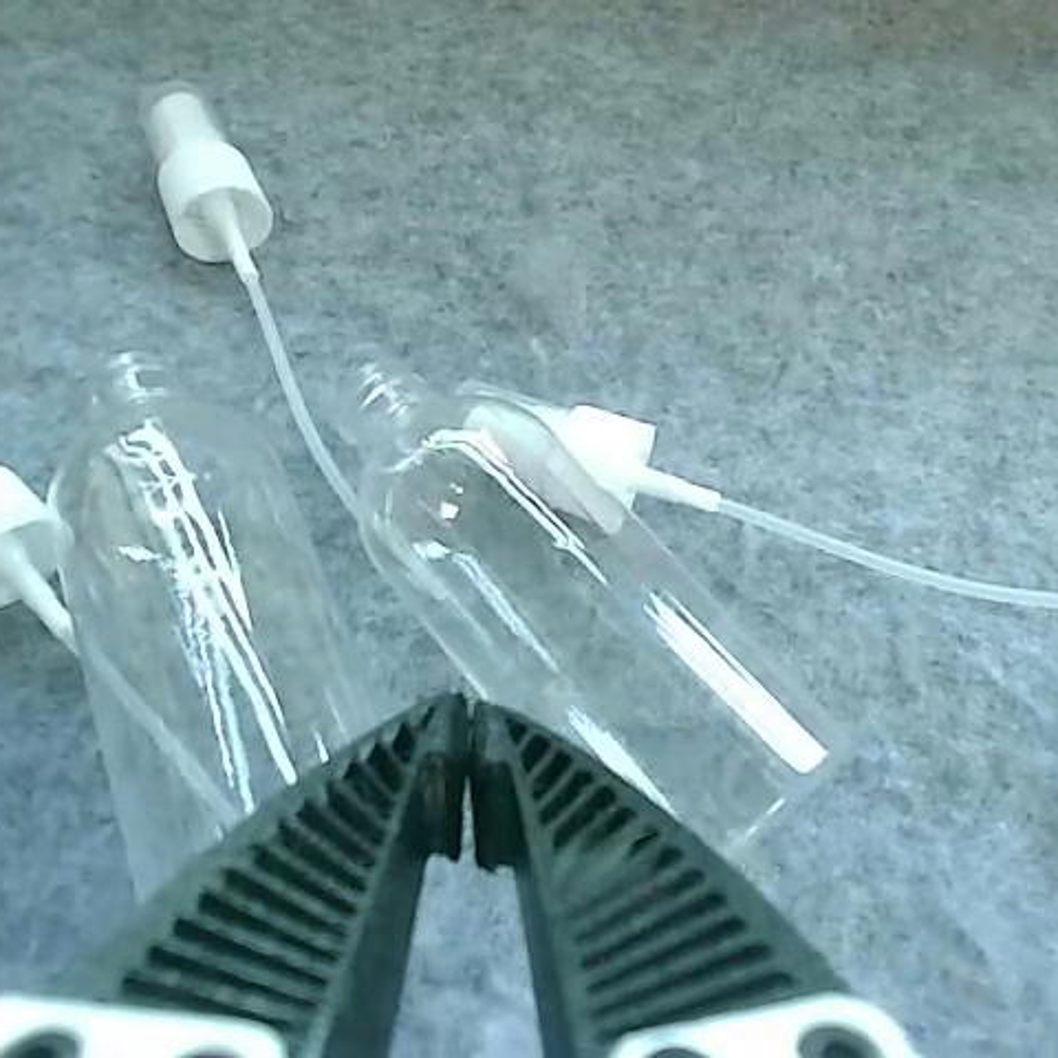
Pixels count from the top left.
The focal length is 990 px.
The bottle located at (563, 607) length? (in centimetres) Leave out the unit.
12.0
